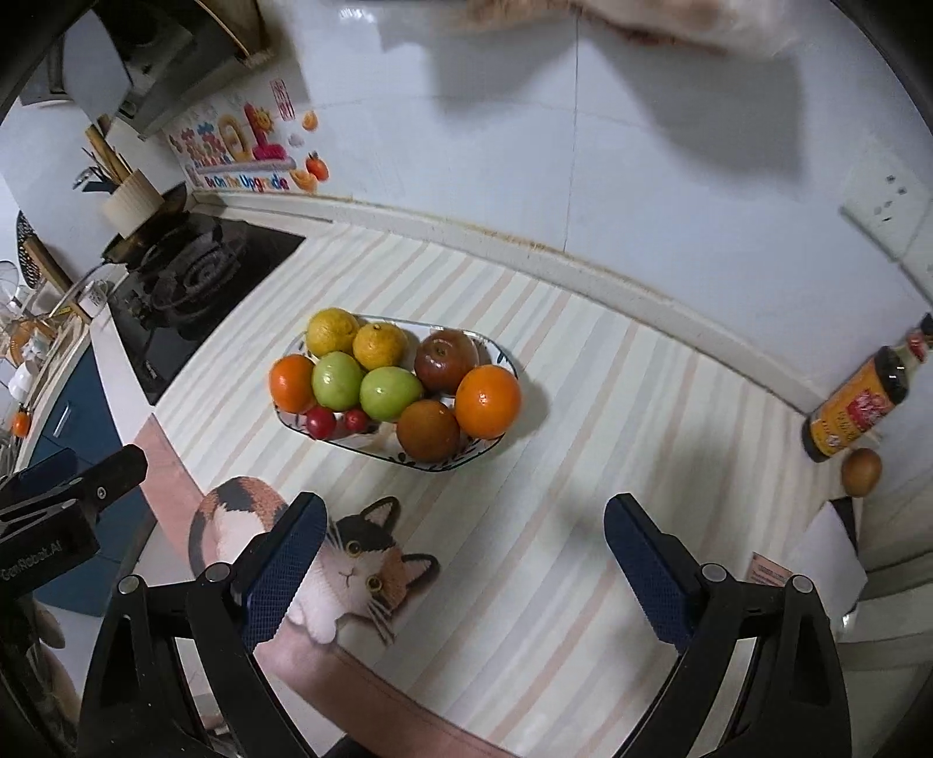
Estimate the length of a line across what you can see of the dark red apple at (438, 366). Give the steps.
True span ≈ 6.3 cm
Edge pixels: (423, 386), (465, 334)
Span in the image = √((465 - 423)² + (386 - 334)²) = 67 px
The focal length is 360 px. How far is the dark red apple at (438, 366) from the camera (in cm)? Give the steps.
Distance = focal length · true span / span in the image = 360 · 6.3 / 67 = 33.9 cm
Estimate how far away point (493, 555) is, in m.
0.297
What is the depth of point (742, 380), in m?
0.353
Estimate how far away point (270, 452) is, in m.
0.368
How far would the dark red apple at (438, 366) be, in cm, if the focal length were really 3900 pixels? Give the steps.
Distance = focal length · true span / span in the image = 3900 · 6.3 / 67 = 366.7 cm
